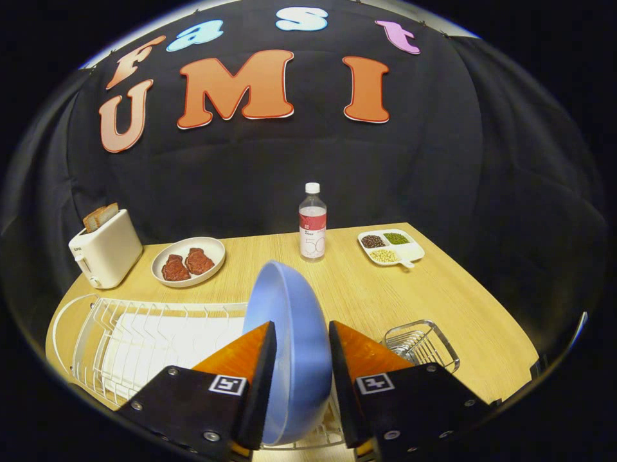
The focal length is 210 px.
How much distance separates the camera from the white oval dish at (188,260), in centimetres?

The camera is 45 cm from the white oval dish at (188,260).

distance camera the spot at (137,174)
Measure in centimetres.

Around 51 cm.

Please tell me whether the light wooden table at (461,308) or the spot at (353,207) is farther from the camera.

Probably the spot at (353,207).

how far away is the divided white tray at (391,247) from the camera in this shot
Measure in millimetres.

It's about 502 mm away.

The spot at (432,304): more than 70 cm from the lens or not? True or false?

False.

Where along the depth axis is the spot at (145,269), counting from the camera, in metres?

Estimated at 0.44 m.

